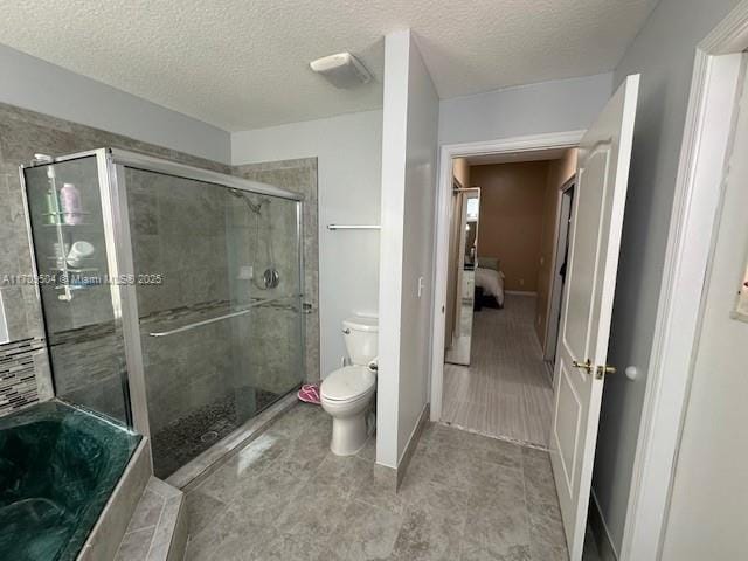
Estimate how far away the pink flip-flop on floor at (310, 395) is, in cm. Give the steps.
Opposite edges: (296, 394), (319, 394)
Real size: about 19.1 cm
Size in pixels = 319 - 296 = 23 px
Focal length: about 300 px
Depth = focal length * real size / size in pixels = 300 * 19.1 / 23 = 249.1 cm
